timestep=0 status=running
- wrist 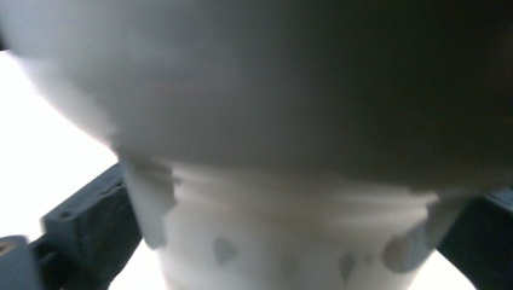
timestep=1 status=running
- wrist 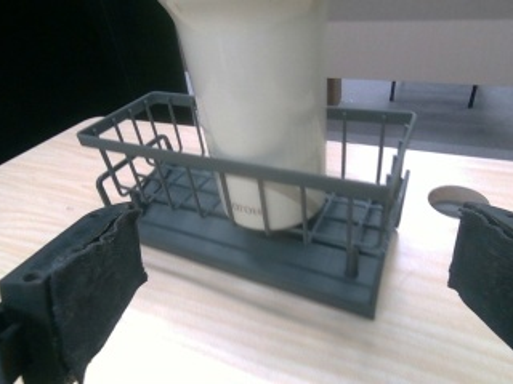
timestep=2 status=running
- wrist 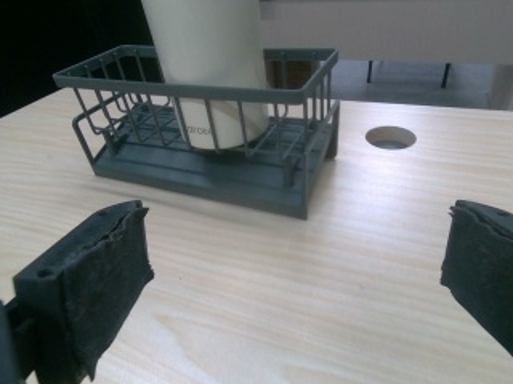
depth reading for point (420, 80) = 210.0 centimetres
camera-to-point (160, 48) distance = 25.0 centimetres
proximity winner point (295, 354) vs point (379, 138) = point (295, 354)
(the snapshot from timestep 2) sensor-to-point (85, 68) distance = 32.9 centimetres
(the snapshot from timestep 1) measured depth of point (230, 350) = 22.1 centimetres
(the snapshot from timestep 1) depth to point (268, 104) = 18.5 centimetres
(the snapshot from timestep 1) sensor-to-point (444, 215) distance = 30.0 centimetres
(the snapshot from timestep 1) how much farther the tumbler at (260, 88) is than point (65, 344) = 11.6 centimetres
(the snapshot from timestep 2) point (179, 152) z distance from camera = 34.1 centimetres
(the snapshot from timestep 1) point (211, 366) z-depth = 21.4 centimetres
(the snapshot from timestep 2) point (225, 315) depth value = 21.6 centimetres
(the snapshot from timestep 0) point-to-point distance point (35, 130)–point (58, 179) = 11.7 centimetres
